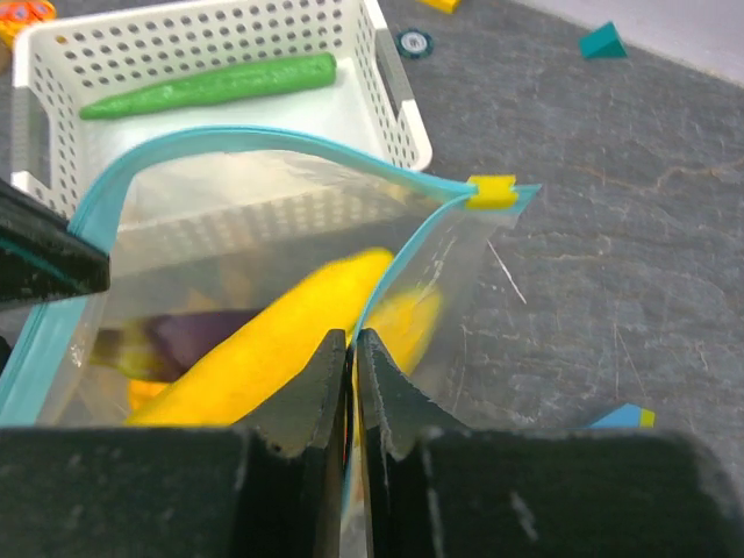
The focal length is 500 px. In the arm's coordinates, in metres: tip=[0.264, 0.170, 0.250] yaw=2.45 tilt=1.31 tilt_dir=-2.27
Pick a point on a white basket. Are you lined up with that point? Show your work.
White basket: at (90, 57)
Where the gripper would land, going straight down: (345, 437)
Error right in the picture: about -0.226 m
Error up in the picture: about 0.310 m
Picture right, in the arm's axes = (cos(yaw), sin(yaw)) = (cos(2.45), sin(2.45)) = (-0.770, 0.638)
Picture up, in the arm's axes = (-sin(yaw), cos(yaw)) = (-0.638, -0.770)
Move = error right * picture right + error up * picture up = -0.226 * (-0.770, 0.638) + 0.310 * (-0.638, -0.770) = (-0.024, -0.383) m
Goal = tip + move = (0.264, 0.170) + (-0.024, -0.383) = (0.240, -0.213) m
Distance to move = sqrt((-0.024)^2 + (-0.383)^2) = 0.384 m
Lined up (within 0.02 m)? 0.384 >= 0.02, so no
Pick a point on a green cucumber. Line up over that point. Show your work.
Green cucumber: at (278, 76)
Where the gripper would land, going straight down: (345, 437)
Error right in the picture: about -0.065 m
Error up in the picture: about 0.318 m
Picture right, in the arm's axes = (cos(yaw), sin(yaw)) = (cos(2.45), sin(2.45)) = (-0.770, 0.638)
Picture up, in the arm's axes = (-sin(yaw), cos(yaw)) = (-0.638, -0.770)
Move = error right * picture right + error up * picture up = -0.065 * (-0.770, 0.638) + 0.318 * (-0.638, -0.770) = (-0.153, -0.286) m
Goal = tip + move = (0.264, 0.170) + (-0.153, -0.286) = (0.111, -0.116) m
Distance to move = sqrt((-0.153)^2 + (-0.286)^2) = 0.324 m
Lined up already (within 0.02 m)? 0.324 >= 0.02, so no
